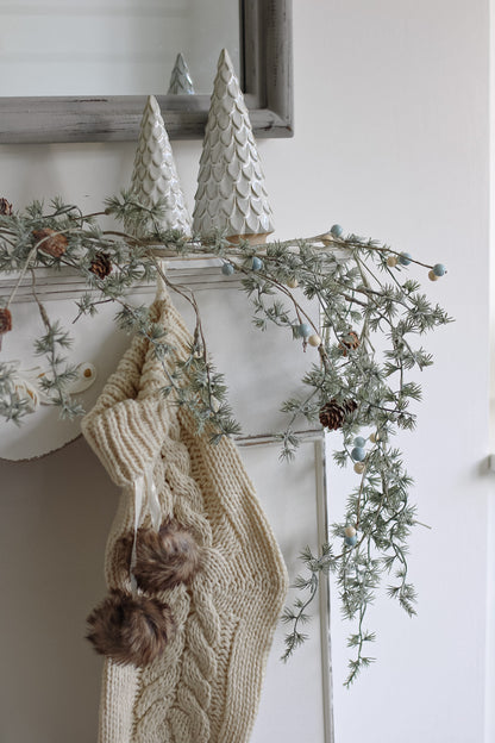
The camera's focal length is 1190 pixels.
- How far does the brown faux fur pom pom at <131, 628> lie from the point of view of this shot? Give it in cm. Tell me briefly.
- The depth is 101.2 centimeters.
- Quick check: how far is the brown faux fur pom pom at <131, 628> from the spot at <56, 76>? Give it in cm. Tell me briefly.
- 57.2 centimeters
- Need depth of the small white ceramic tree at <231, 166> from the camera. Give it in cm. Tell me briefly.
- Estimated at 116.8 centimeters.
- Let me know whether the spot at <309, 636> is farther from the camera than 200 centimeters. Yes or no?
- No.
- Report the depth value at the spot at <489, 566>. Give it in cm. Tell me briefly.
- Around 151.7 centimeters.
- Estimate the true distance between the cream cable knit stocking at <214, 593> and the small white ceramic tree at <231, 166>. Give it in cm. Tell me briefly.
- Roughly 41.4 centimeters in a straight line.
